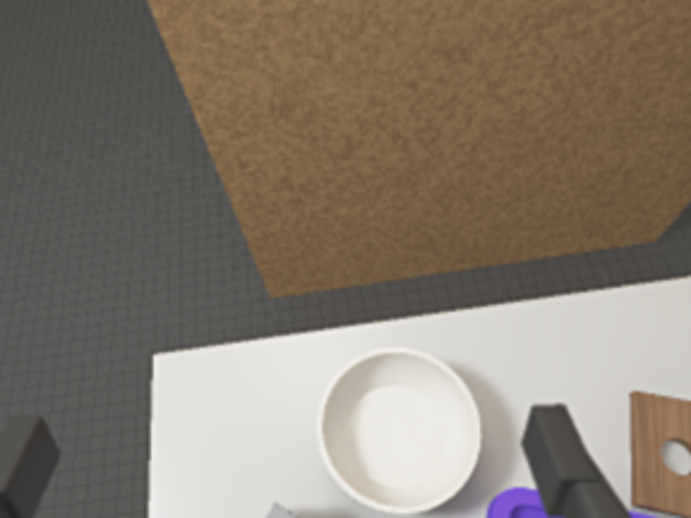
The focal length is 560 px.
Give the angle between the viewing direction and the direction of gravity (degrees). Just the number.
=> 29
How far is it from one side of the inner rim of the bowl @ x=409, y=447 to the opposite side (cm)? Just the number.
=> 8.3
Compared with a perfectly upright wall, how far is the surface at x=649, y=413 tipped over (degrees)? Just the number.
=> 88
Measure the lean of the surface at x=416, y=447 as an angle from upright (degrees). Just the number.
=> 90
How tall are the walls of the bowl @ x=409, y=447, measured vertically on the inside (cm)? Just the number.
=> 2.7
